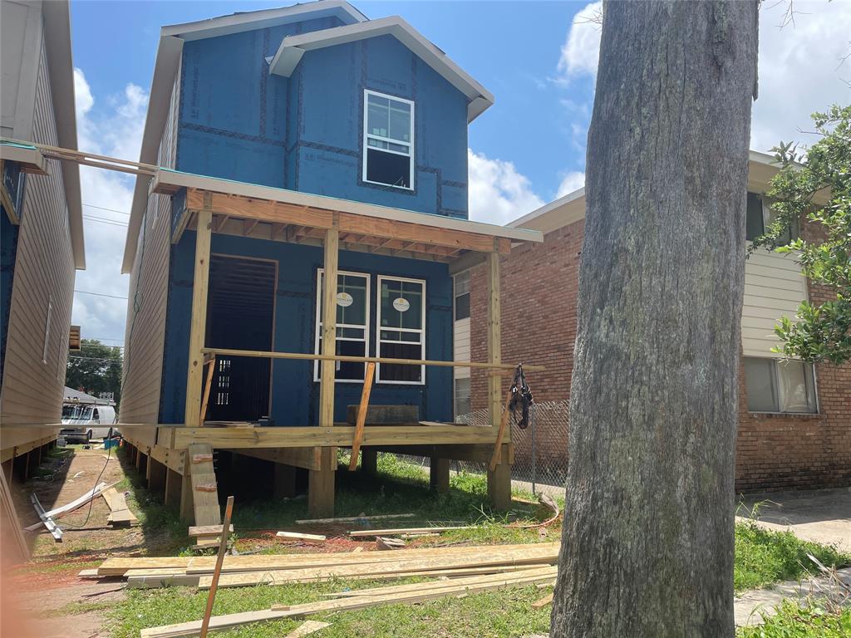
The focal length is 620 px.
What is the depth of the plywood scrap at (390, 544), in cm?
671.5
